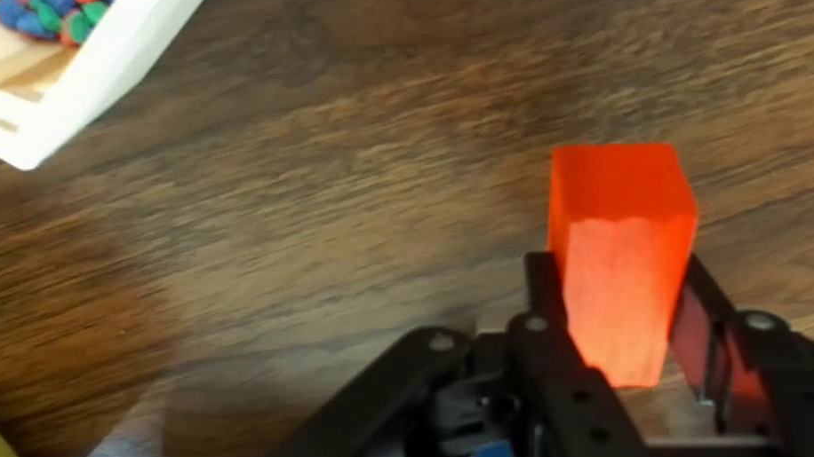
(1) In this image, is the red block at [624, 208] narrower than 60 mm? Yes or no?
Solution: Yes.
(2) From end to end, how long is the red block at [624, 208]? Tell me briefly.
Solution: close to 62 mm
(3) the depth at the red block at [624, 208]? Tell me briefly.
Solution: Roughly 145 mm from the viewpoint.
